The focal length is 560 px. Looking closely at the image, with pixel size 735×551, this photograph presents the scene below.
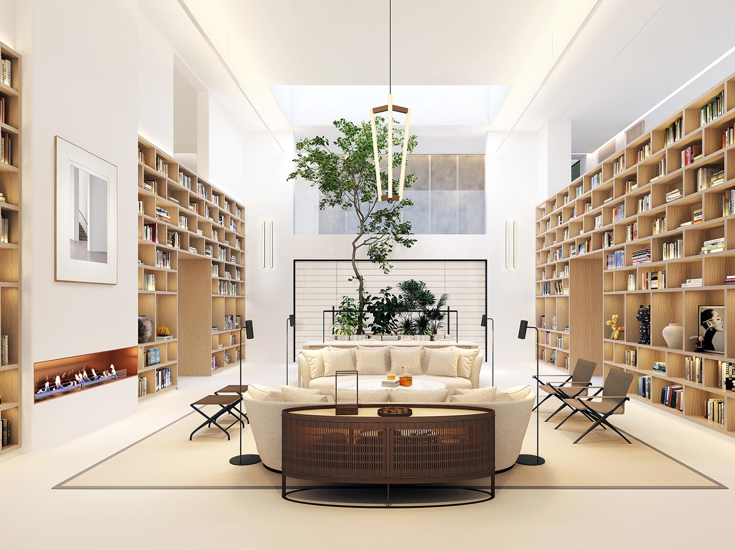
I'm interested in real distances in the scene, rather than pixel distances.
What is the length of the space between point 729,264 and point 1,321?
7791 millimetres

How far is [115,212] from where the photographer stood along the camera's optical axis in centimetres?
705

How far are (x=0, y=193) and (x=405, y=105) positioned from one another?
983 cm

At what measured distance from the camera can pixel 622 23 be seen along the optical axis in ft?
25.5

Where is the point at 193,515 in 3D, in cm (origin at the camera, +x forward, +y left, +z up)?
(393, 119, -165)

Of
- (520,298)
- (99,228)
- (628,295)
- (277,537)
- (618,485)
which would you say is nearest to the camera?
(277,537)

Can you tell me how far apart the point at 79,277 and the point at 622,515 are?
5680 millimetres

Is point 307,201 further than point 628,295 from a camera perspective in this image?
Yes

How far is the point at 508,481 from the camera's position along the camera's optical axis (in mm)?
4576

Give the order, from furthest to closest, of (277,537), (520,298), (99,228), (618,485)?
(520,298) > (99,228) > (618,485) > (277,537)

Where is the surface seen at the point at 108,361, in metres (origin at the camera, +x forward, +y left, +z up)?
(7.33, 3.29, -1.09)

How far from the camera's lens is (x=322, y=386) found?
7.39 m

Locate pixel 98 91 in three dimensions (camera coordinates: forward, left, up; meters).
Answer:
(6.69, 3.12, 2.13)

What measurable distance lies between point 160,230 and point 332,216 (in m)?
5.58

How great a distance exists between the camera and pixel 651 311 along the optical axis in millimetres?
7778

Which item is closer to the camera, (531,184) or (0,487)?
(0,487)

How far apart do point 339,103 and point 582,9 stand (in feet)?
22.4

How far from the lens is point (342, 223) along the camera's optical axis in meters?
13.9

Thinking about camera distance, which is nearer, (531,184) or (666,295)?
(666,295)

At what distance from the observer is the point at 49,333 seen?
579 centimetres

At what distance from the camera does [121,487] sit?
4.53 m

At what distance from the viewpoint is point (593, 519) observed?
377cm

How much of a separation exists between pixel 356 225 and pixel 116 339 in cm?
763
